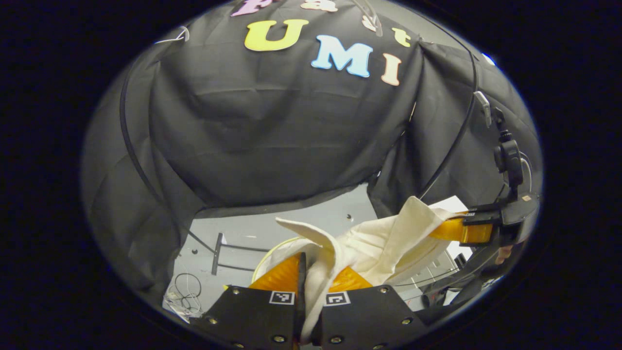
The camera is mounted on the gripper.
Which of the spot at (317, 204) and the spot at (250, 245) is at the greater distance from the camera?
The spot at (317, 204) is further away.
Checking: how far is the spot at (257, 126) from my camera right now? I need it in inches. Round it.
It's 27in away.
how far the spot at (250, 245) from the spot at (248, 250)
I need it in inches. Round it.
Roughly 2in in a straight line.
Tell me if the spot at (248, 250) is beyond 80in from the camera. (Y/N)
N
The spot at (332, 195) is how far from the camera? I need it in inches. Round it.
About 49in.
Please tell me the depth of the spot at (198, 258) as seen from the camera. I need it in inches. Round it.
28in from the camera.
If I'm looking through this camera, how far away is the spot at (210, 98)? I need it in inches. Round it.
Maybe 20in.
